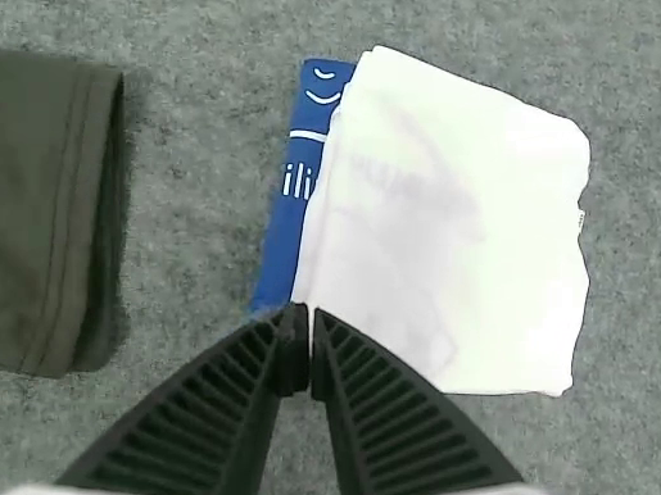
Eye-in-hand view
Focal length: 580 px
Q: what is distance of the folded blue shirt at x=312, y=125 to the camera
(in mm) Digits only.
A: 319
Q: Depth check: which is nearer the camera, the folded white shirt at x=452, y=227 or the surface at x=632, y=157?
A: folded white shirt at x=452, y=227
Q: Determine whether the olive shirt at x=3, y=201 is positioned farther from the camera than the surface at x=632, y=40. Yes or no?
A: No
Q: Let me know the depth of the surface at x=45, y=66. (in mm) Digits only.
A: 307
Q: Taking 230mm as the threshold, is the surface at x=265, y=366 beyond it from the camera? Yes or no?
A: No
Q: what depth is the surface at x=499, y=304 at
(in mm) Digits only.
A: 289
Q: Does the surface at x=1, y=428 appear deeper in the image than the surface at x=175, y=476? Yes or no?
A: Yes
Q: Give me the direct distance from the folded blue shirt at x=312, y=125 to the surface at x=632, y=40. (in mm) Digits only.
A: 278
